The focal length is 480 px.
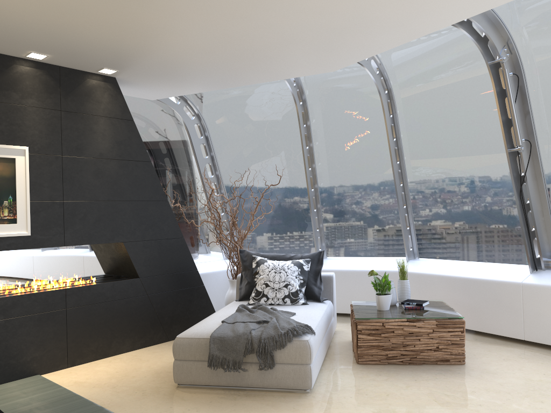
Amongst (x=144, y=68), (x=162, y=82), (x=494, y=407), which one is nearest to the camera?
(x=494, y=407)

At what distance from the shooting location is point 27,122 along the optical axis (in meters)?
4.36

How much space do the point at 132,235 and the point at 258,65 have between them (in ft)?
7.28

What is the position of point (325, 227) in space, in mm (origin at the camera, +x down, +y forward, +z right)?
(305, 6838, 721)

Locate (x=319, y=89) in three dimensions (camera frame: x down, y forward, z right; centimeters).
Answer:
(-152, 618, 57)

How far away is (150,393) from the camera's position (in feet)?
12.5

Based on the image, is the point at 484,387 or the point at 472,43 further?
the point at 472,43

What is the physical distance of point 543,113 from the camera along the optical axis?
4633 millimetres

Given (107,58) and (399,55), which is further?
(399,55)

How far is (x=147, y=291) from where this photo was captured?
17.1 feet

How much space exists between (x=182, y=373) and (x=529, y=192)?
12.2 feet

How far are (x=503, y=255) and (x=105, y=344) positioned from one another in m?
4.44

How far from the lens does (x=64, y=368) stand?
4.52 m

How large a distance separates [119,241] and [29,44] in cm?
203

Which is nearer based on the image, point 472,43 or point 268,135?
point 472,43

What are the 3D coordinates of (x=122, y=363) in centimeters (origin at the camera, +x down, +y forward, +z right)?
(153, 463, -148)

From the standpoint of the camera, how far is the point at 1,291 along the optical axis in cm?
448

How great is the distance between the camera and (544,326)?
15.1 ft

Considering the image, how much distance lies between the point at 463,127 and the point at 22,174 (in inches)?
179

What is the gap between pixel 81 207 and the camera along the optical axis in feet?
15.4

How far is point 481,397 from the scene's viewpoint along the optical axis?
3.50 metres

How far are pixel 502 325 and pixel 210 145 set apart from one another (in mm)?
4495

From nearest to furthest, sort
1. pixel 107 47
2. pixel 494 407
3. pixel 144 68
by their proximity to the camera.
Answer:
pixel 494 407 → pixel 107 47 → pixel 144 68
